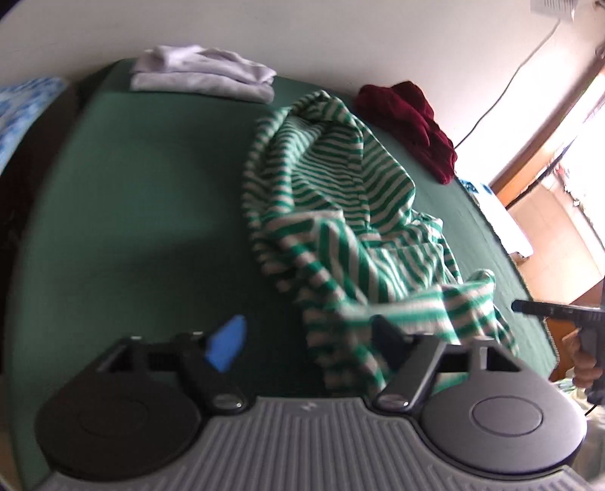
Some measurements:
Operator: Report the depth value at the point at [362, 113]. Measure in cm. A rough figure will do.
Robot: 57 cm.
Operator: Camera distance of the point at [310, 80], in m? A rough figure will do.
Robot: 0.58 m.
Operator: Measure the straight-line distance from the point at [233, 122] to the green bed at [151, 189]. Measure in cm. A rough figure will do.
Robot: 18 cm.
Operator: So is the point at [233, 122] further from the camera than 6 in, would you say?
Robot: Yes.
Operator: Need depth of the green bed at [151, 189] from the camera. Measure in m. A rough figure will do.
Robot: 0.23 m.
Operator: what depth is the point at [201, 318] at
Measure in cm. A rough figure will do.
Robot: 19 cm.
